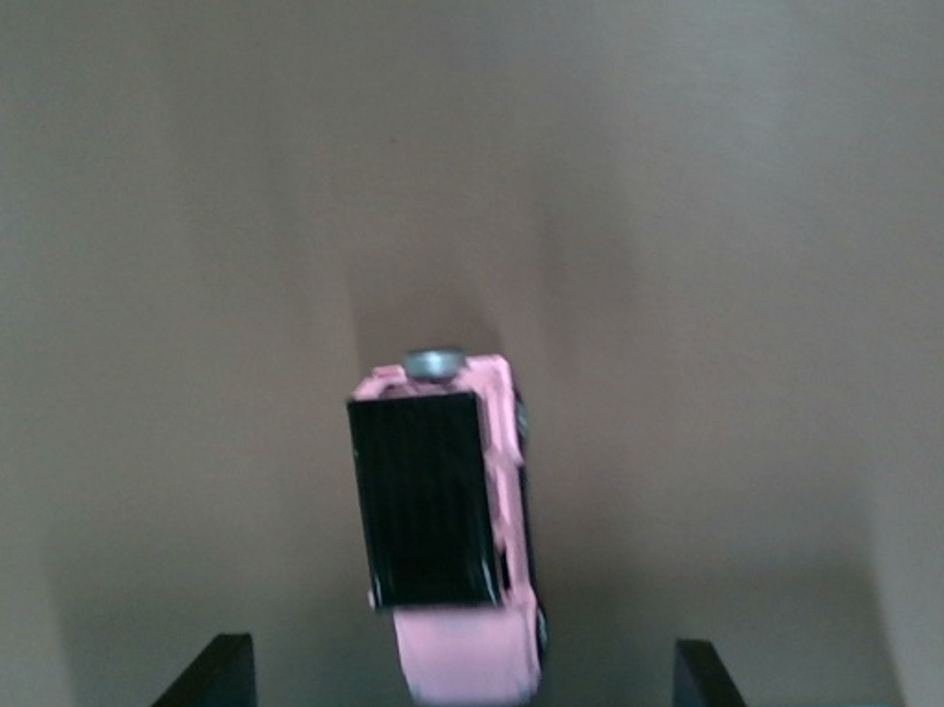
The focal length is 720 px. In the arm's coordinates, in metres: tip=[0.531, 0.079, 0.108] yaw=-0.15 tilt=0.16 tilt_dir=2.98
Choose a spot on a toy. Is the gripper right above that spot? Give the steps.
Toy: pixel (446, 530)
Where the gripper would land: (514, 557)
Error right in the image ≈ -0.020 m
Error up in the image ≈ 0.011 m
Image right, in the arm's axes = (cos(yaw), sin(yaw)) = (cos(-0.15), sin(-0.15)) = (0.989, -0.149)
Image up, in the arm's axes = (-sin(yaw), cos(yaw)) = (0.149, 0.989)
Move = error right · image right + error up · image up = -0.020 · (0.989, -0.149) + 0.011 · (0.149, 0.989) = (-0.018, 0.014) m
Goal = tip + move = (0.531, 0.079) + (-0.018, 0.014) = (0.513, 0.093) m
Distance to move = √((-0.018)² + 0.014²) = 0.023 m
Lined up (within 0.02 m)? 0.023 ≥ 0.02, so no
